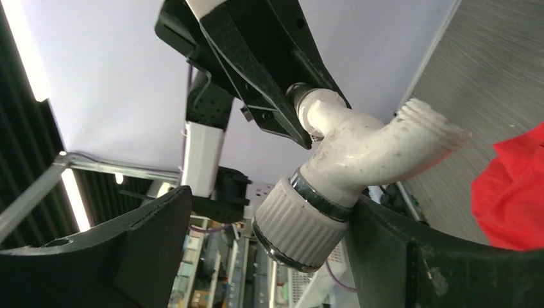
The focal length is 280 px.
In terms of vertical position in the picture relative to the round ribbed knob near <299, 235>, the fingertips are further up.
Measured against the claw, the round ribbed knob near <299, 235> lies right.
